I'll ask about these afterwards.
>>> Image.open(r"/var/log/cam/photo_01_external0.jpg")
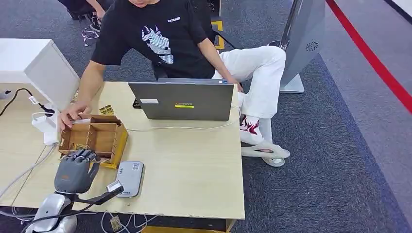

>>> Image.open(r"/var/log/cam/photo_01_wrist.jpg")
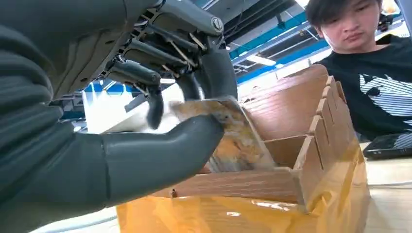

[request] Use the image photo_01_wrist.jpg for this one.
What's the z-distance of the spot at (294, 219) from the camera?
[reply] 4.6 in, roughly.
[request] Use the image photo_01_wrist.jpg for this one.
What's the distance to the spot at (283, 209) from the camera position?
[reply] Depth: 4.7 in.
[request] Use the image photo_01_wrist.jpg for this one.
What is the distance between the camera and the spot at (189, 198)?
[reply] It's 6.6 in away.
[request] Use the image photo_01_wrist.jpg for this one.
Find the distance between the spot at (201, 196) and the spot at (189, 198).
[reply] 0.5 in
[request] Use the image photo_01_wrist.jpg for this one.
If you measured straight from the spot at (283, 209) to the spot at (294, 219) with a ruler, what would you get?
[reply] It's about 0.3 in.
